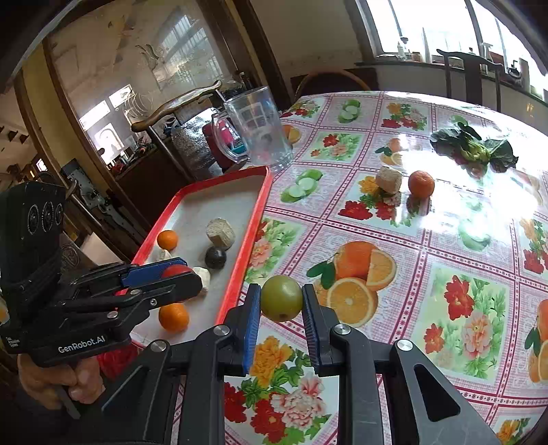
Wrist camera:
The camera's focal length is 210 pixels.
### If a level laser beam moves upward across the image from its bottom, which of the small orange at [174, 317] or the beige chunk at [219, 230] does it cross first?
the small orange

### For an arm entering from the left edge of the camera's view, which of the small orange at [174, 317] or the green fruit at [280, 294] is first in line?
the small orange

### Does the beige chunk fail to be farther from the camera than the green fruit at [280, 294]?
no

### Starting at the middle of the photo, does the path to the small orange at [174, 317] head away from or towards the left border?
towards

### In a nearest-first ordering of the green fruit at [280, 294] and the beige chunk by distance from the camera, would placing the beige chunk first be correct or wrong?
wrong

